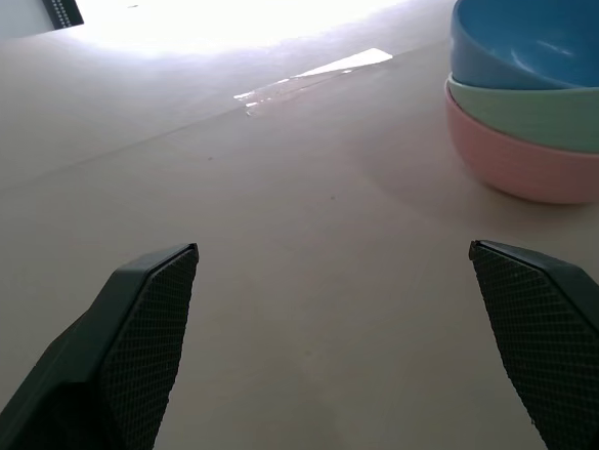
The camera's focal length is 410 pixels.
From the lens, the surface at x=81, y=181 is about 29.6 centimeters away.
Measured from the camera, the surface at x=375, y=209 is 25.1 centimeters away.
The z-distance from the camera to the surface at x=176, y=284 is 8.7 centimeters.
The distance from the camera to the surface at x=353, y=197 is 26.1 centimeters.
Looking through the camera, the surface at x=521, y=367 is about 8.0 centimeters away.
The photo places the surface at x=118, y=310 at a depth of 6.7 centimeters.
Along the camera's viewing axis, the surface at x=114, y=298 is 7.0 centimeters out.
